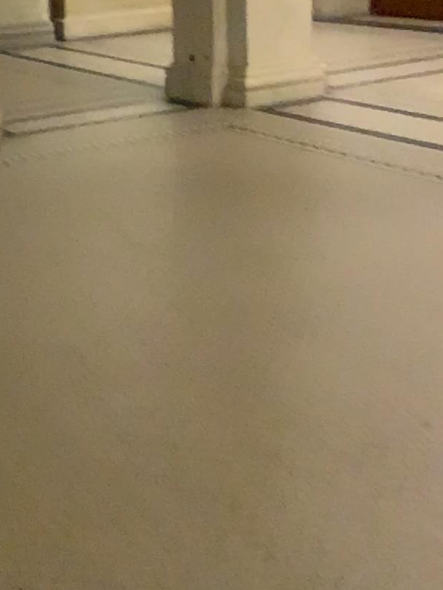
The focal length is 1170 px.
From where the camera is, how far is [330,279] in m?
4.57

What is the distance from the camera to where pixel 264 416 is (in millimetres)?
3425

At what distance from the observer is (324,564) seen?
2701mm

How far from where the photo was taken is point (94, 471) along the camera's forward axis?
3098mm

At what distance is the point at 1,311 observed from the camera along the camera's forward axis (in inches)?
167

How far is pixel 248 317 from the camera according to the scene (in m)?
4.19

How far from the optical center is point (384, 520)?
9.44 ft
